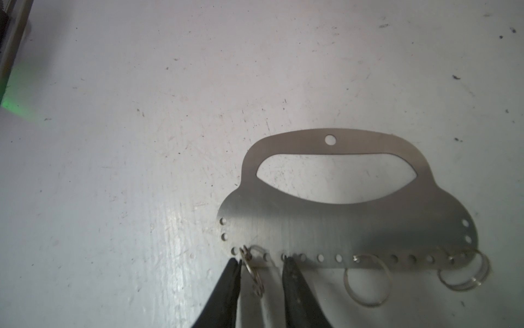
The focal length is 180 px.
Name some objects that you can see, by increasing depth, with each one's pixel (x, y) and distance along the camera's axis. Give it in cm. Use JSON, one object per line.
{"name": "metal ring", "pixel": [258, 288], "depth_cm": 10.1}
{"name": "metal ring", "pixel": [356, 258], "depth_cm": 10.5}
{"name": "metal plate with handle", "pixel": [418, 225], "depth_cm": 10.9}

